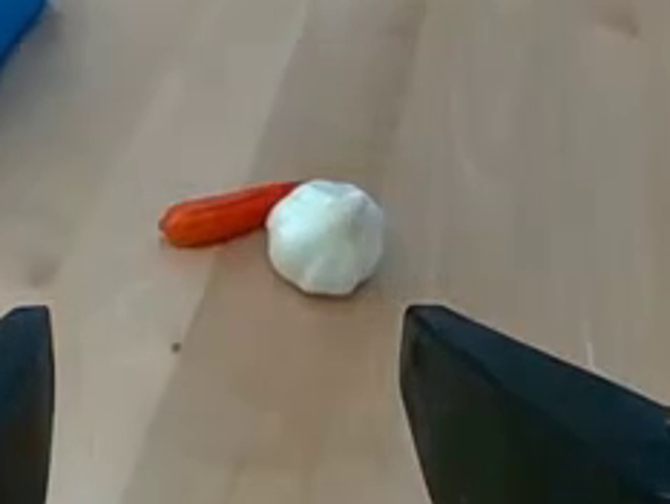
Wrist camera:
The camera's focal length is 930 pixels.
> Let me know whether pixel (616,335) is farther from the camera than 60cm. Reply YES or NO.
NO.
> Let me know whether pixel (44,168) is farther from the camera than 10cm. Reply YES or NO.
YES.
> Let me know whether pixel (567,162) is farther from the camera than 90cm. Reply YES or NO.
NO.
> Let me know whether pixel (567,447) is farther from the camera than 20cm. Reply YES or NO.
NO.
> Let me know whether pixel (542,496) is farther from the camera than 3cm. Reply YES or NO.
YES.
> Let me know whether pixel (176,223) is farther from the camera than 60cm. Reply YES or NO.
NO.
